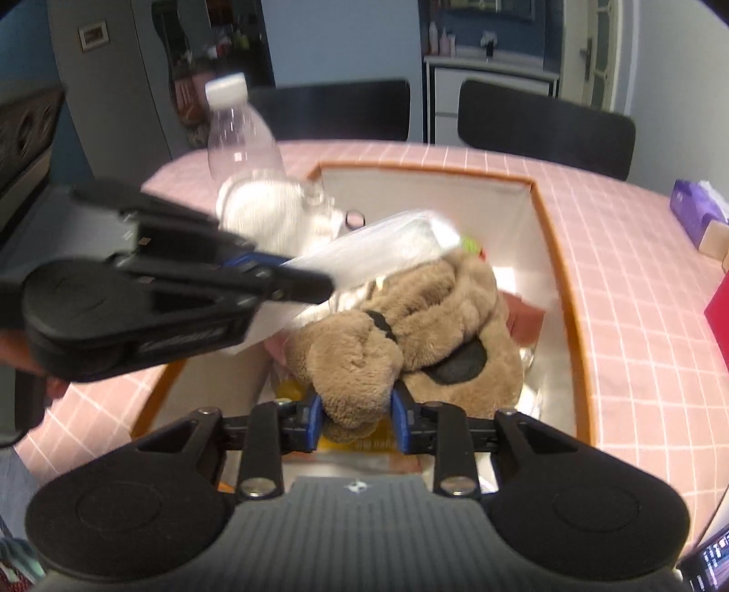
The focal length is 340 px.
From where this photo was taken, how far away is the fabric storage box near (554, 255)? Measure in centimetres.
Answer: approximately 20.4 cm
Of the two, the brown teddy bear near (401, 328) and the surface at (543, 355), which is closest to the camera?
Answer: the brown teddy bear near (401, 328)
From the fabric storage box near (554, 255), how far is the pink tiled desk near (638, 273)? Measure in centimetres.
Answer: approximately 25.2 cm
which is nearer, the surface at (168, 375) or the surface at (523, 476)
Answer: the surface at (523, 476)
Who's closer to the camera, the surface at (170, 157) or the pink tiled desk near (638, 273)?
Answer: the pink tiled desk near (638, 273)
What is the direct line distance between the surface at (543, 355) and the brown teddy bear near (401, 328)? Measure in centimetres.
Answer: approximately 10.4 cm
